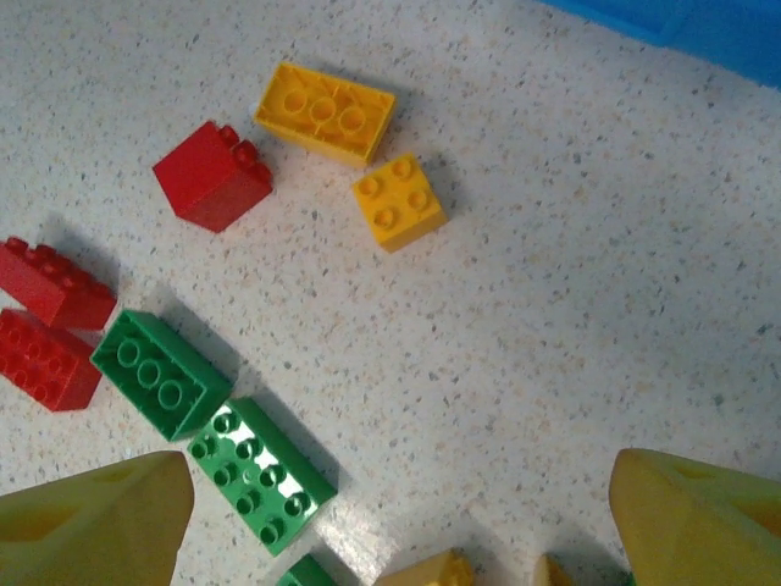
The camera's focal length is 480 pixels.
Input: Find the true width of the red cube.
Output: About 4.8cm.
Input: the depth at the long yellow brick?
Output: About 22.4cm.
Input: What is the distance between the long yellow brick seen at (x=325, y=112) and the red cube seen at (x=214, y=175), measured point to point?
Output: About 5.9cm.
